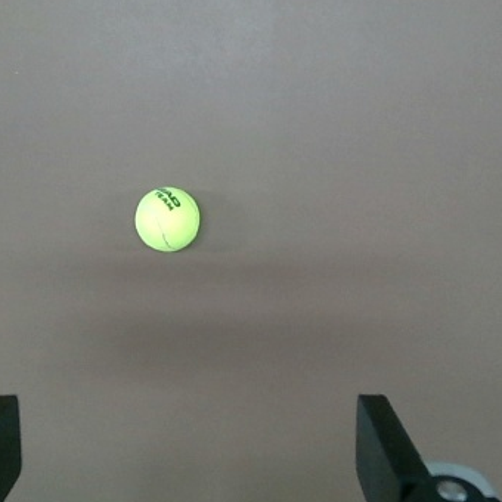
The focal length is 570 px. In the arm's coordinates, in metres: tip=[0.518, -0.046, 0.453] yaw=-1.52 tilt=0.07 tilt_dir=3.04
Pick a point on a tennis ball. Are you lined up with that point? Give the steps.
Tennis ball: pixel (167, 219)
Going straight down, the gripper lands at: (220, 181)
Gap right in the image ≈ -0.053 m
Gap up in the image ≈ -0.028 m
Image right, in the arm's axes = (cos(yaw), sin(yaw)) = (cos(-1.52), sin(-1.52)) = (0.051, -0.999)
Image up, in the arm's axes = (-sin(yaw), cos(yaw)) = (0.999, 0.051)
Move = gap right * image right + gap up * image up = -0.053 * (0.051, -0.999) + (-0.028) * (0.999, 0.051) = (-0.031, 0.052) m
Goal = tip + move = (0.518, -0.046) + (-0.031, 0.052) = (0.487, 0.006) m
Length of the move = sqrt((-0.031)^2 + 0.052^2) = 0.061 m
Lined up (within 0.02 m)? 0.061 >= 0.02, so no
